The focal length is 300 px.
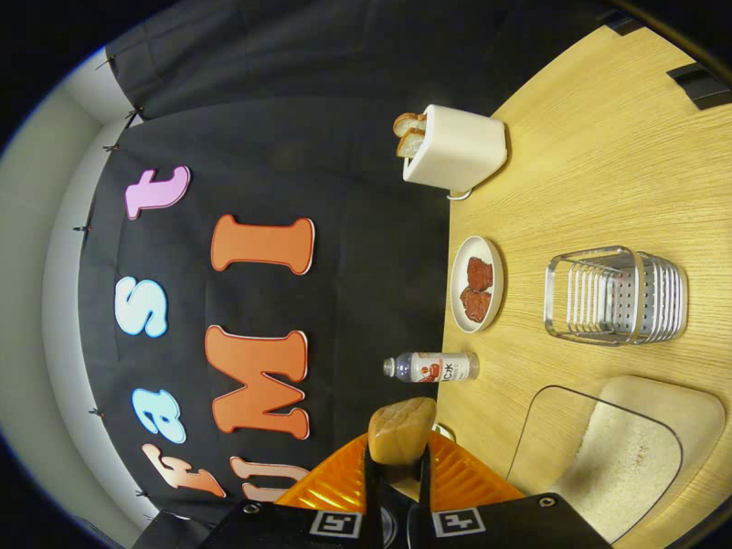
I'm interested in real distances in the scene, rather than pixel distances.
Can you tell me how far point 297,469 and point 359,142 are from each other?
118.1 cm

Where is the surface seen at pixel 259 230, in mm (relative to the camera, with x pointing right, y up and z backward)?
(-299, 143, -774)

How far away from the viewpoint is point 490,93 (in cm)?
65.5

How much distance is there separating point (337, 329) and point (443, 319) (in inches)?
11.84

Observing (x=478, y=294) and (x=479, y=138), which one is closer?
(x=479, y=138)

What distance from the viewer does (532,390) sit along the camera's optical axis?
14.20 inches

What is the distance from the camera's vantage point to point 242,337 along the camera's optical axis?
0.749m

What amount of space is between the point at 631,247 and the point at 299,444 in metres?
0.956

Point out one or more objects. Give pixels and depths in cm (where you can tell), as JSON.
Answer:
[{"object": "table", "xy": [629, 103]}, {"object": "toaster", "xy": [455, 149], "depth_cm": 43.8}, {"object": "rice tray", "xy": [629, 459]}, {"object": "bread", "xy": [403, 430], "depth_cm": 9.7}, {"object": "holder", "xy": [615, 295]}, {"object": "bottle", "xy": [432, 366], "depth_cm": 52.0}]

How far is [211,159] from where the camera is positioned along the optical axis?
30.23 inches

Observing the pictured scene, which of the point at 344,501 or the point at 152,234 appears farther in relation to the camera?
the point at 152,234

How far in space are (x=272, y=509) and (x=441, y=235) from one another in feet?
2.716

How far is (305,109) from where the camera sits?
2.599ft

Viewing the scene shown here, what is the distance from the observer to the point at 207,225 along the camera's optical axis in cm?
76.2

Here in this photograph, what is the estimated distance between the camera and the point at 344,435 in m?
0.757

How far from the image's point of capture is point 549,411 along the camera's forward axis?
305 millimetres

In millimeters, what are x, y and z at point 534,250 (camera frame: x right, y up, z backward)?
(265, 49, -410)

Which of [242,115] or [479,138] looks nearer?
[479,138]
